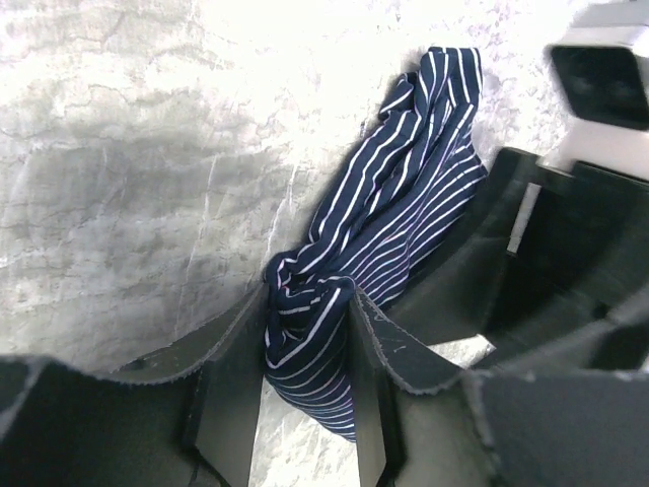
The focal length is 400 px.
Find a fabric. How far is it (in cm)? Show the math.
Location: (402, 190)
Edge pixels: (287, 401), (462, 48)
Size in pixels = √((462 - 287)² + (401 - 48)²) = 394 px
Real size ≈ 17.6 cm
Distance = focal length · real size / size in pixels = 400 · 17.6 / 394 = 17.9 cm
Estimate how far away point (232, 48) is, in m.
0.124
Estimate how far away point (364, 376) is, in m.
0.085
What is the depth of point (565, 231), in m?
0.163
